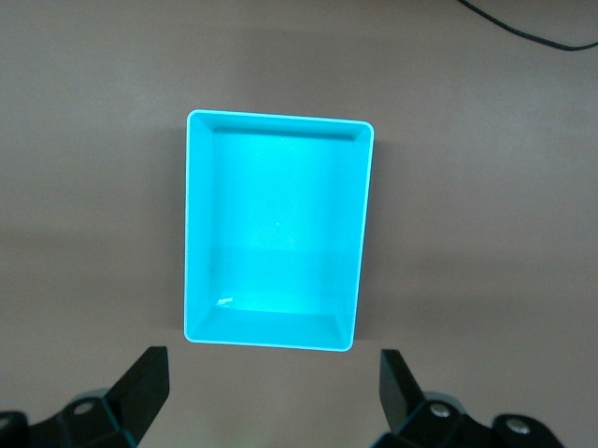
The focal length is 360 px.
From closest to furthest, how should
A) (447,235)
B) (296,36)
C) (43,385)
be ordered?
(296,36)
(447,235)
(43,385)

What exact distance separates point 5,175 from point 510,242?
821 millimetres

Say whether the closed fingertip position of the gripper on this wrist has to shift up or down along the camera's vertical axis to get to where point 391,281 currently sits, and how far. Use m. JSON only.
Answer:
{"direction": "down", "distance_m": 0.033}

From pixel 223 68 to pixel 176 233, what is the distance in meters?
0.269

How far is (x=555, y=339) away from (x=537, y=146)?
0.332m

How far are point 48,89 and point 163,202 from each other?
24.2cm

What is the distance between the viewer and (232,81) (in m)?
0.547

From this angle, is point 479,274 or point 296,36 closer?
point 296,36

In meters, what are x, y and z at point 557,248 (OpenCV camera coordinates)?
(0.422, 0.038, 0.590)

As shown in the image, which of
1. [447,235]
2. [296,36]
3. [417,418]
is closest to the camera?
[417,418]

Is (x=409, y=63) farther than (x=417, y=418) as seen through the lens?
Yes

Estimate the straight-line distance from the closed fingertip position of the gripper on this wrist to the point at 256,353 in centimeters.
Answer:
48.8

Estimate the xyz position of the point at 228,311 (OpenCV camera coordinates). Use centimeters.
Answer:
(-11.9, 14.1, 59.2)

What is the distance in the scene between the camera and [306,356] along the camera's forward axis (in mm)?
620

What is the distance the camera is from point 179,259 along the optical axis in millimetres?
593

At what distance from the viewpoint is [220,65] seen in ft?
1.784

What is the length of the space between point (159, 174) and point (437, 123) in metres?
0.443

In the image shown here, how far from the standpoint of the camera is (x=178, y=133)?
1.840ft

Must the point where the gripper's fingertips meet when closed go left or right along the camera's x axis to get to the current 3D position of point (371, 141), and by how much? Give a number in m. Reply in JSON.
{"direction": "right", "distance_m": 0.096}

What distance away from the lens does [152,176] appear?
0.571 meters

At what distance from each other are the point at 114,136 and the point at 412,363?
61.7cm

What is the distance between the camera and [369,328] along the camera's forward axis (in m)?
0.611

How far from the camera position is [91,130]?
0.559 metres

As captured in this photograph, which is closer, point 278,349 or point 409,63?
point 409,63

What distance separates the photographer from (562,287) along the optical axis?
60.1 centimetres

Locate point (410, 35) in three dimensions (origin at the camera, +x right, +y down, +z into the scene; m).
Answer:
(0.164, -0.284, 0.537)

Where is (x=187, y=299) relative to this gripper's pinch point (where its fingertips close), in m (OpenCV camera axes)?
(-0.141, 0.038, 0.316)
